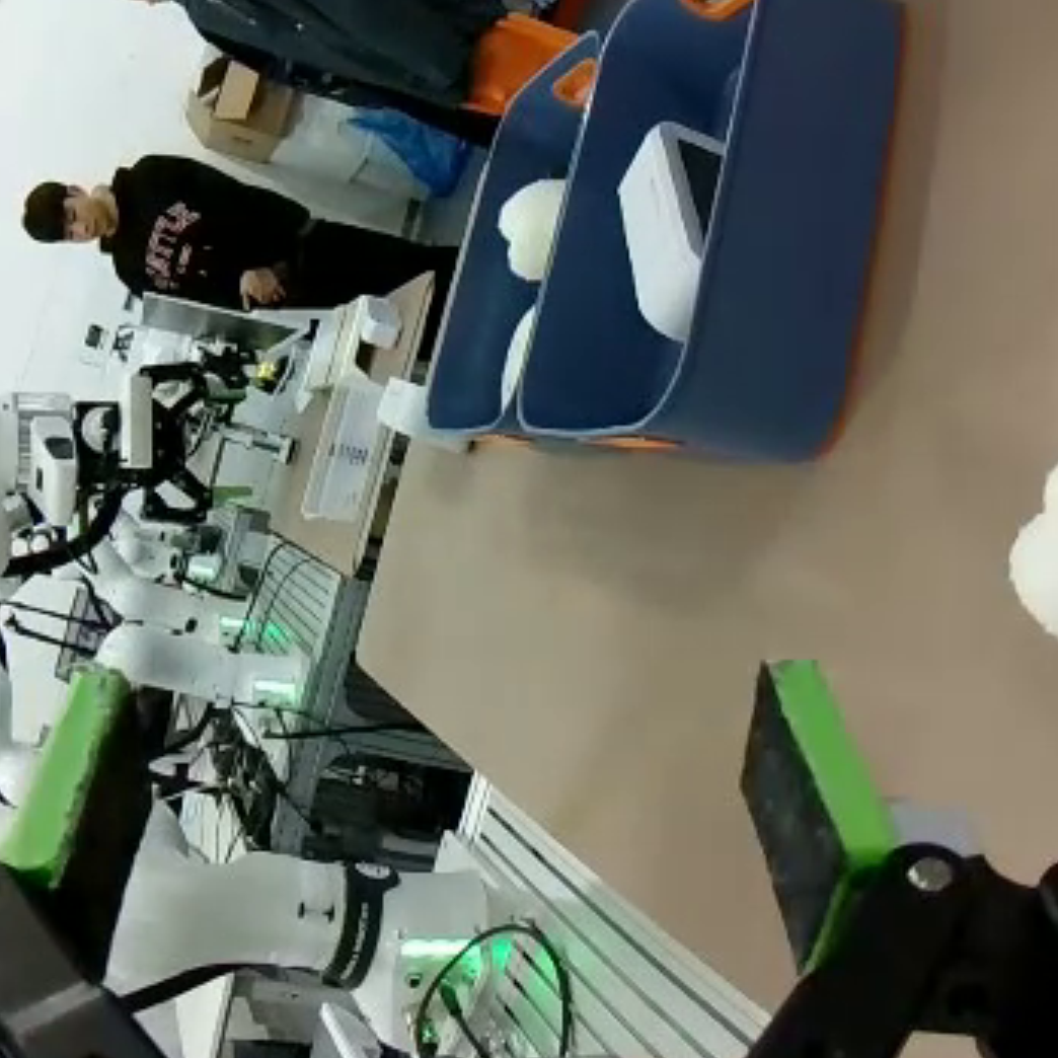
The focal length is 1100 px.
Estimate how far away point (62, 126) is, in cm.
407.8
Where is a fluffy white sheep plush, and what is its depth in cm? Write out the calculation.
Location: (533, 214)
Edges: (517, 276), (535, 183)
Span in the image = √((535 − 517)² + (276 − 183)²) = 95 px
Real span ≈ 6.4 cm
Distance from the camera = focal length × real span / span in the image = 1100 × 6.4 / 95 = 74.1 cm
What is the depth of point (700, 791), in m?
0.511
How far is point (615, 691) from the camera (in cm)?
62.7
